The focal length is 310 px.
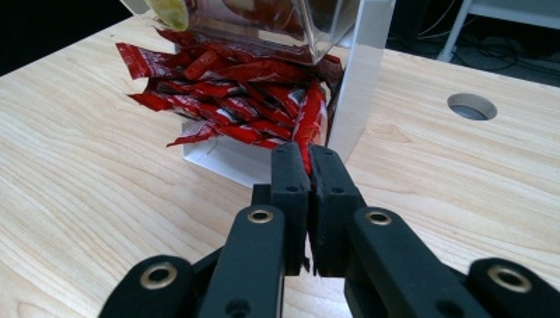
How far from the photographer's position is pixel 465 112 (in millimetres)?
352

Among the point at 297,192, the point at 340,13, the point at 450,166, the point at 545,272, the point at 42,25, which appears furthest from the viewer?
the point at 42,25

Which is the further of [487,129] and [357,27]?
[487,129]

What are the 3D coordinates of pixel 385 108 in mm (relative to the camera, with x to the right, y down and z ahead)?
(116, -55, 335)

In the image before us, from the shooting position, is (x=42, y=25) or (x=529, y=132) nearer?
(x=529, y=132)

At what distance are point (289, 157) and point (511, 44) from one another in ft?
7.21

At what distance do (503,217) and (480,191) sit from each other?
1.05 inches

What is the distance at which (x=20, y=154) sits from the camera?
302mm

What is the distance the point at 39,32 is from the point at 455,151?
2.937ft

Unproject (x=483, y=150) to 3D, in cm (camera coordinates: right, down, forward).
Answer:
(19.3, -0.8, 28.8)

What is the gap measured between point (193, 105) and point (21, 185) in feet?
0.69

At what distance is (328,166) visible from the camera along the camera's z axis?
0.311ft

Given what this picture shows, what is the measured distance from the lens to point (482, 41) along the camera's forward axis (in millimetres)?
1762

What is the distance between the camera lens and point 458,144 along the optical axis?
0.29 meters

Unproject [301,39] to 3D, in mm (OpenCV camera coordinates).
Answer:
(10, -56, 143)

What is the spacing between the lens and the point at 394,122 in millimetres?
319

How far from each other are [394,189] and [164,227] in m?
0.19

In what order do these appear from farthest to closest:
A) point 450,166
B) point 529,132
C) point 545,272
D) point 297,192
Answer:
point 529,132 → point 450,166 → point 545,272 → point 297,192

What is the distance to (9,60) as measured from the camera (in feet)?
2.20

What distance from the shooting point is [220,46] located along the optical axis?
6.42 inches

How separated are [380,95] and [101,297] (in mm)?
325

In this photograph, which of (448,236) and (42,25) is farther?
(42,25)

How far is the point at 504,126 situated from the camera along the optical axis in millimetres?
310
